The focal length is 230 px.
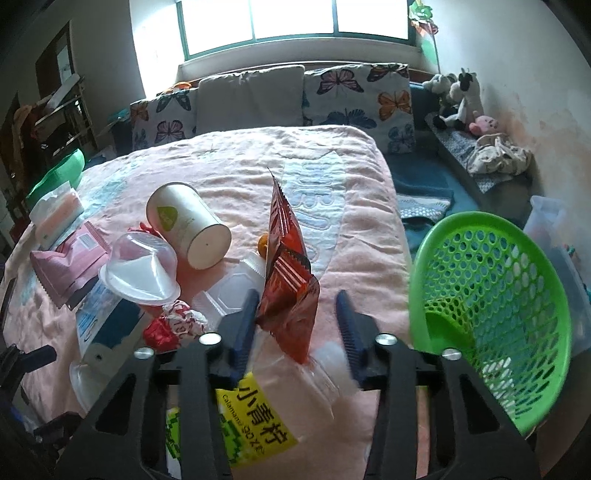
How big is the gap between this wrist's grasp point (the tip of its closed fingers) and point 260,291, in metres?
0.055

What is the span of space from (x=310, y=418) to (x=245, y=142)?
47.3 centimetres

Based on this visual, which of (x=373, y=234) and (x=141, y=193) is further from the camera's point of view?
(x=141, y=193)

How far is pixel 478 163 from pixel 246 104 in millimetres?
1070

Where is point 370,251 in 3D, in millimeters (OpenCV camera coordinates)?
(71, 13, 215)

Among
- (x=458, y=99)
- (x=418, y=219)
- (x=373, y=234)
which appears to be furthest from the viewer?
(x=458, y=99)

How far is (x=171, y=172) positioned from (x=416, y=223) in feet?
2.227

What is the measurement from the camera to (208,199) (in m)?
0.307

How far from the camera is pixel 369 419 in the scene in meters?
0.115

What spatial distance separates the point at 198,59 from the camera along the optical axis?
1.386 meters

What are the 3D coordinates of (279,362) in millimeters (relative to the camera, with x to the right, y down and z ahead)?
(-10, 72, 119)

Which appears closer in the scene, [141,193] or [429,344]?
[429,344]

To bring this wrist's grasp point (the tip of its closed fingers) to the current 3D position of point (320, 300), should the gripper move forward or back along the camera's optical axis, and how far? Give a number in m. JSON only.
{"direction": "forward", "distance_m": 0.059}

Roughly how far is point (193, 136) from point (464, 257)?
4.333 ft

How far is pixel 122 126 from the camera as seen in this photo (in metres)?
1.107

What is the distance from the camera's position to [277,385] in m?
0.108

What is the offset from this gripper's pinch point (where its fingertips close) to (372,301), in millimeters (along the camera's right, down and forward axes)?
(63, 16, 51)

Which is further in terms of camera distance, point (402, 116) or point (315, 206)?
point (402, 116)

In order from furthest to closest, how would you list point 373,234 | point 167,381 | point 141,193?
1. point 141,193
2. point 373,234
3. point 167,381

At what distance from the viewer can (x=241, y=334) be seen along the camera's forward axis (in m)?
0.081

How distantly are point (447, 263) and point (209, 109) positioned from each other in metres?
1.236

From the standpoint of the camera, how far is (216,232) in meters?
0.203

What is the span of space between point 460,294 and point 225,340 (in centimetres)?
39.7

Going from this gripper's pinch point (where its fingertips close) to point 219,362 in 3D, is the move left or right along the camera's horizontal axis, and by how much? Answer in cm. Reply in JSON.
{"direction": "left", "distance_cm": 2.9}

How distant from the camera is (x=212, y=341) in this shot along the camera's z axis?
0.074 meters

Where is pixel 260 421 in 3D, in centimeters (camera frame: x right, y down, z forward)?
(-1.9, 9.7, 9.0)

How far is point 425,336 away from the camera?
0.467 feet
